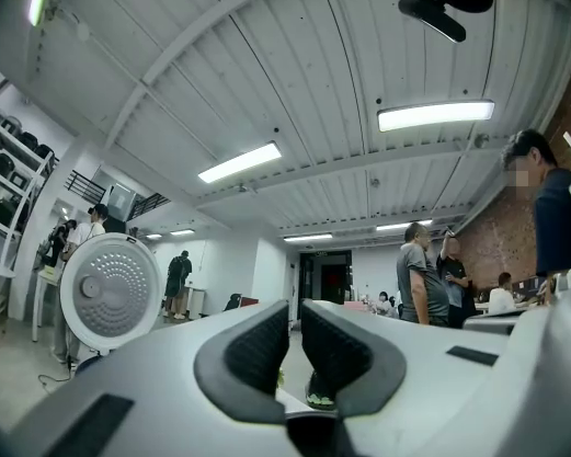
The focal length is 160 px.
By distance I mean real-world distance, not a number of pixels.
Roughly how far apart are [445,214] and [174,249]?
23.914 ft

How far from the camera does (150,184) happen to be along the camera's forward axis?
2457 millimetres

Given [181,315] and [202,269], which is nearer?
[181,315]

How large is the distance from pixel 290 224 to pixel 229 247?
1606mm

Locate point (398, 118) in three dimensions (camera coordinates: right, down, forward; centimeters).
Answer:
(93.3, -90.9, 103.3)

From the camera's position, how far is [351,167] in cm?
191.7

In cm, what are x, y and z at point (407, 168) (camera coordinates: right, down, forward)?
(178.3, -87.6, 198.4)

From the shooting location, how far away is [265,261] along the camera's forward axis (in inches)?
149.82

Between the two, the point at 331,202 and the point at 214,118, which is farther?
the point at 331,202

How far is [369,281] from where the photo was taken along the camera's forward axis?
4209mm

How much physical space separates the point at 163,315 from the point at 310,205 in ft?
13.353

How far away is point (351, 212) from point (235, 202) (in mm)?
2419

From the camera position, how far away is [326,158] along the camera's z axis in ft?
6.744

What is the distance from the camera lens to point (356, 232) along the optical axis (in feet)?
13.323

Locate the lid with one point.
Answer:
(110, 294)

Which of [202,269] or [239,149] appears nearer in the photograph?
[239,149]

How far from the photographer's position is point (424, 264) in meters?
0.931

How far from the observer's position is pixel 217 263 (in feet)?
12.728
